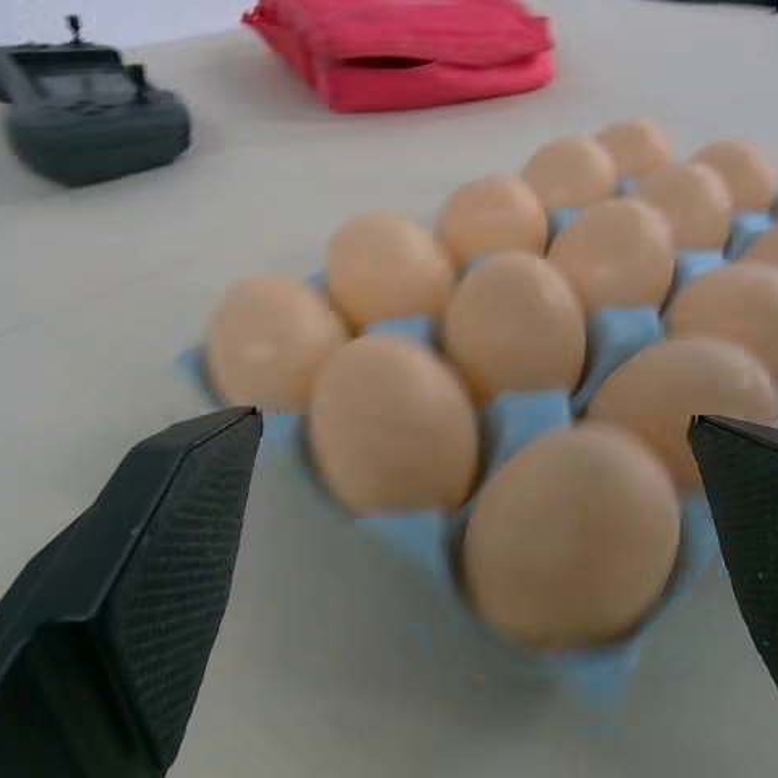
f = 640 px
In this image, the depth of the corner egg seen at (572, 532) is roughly 11cm.
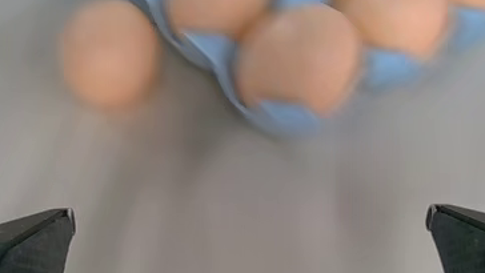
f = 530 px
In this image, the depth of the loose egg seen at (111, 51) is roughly 20cm.
